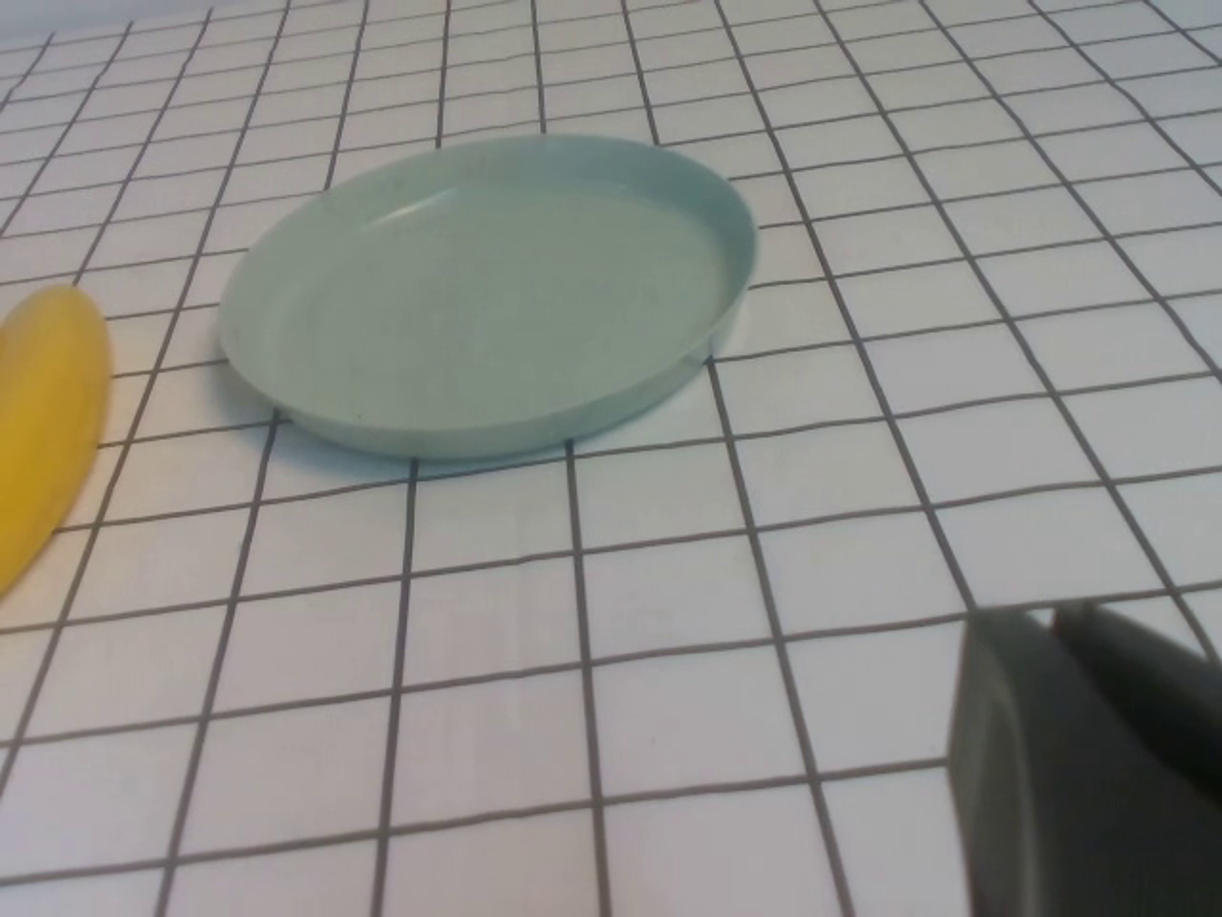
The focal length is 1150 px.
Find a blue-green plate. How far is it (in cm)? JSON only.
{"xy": [493, 297], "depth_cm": 41.8}
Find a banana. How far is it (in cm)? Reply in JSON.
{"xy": [52, 339], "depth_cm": 37.7}
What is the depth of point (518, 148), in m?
0.474
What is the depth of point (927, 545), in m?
0.311
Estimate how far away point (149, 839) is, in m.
0.272
